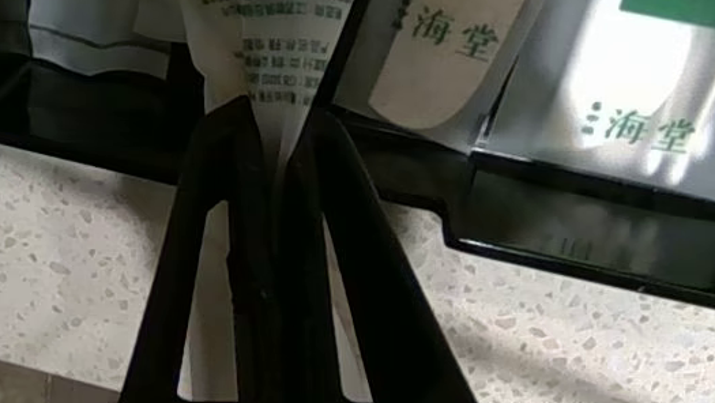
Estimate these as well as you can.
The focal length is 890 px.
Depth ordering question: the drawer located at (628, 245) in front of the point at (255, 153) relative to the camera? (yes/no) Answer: no
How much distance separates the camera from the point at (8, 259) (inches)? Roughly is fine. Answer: It's roughly 11in from the lens.
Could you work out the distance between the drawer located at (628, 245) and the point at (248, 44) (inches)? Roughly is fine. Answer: I'd say 5in.
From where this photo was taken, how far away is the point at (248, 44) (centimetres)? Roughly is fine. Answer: I'd say 13cm.
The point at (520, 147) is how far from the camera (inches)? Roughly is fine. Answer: Its depth is about 9in.
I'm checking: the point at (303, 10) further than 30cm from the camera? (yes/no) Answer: no
